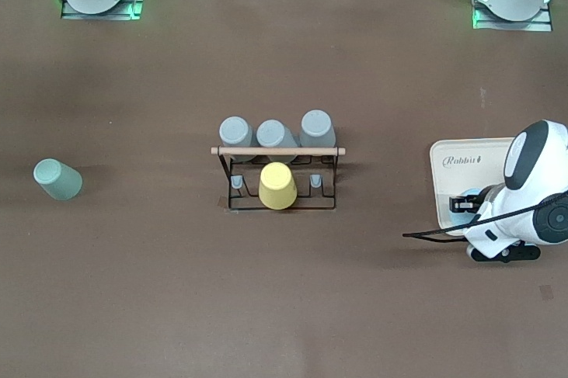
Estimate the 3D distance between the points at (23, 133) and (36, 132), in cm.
2.9
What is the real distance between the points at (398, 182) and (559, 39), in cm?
55.8
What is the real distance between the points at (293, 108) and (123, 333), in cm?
61.2
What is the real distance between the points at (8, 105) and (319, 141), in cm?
75.9
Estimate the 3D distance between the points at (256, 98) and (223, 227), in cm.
31.8
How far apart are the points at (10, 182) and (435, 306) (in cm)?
96.2
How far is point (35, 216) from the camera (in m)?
1.104
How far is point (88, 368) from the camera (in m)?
1.000
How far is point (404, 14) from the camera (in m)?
1.270
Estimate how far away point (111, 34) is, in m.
1.256
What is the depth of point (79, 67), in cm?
122.6
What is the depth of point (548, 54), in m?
1.228
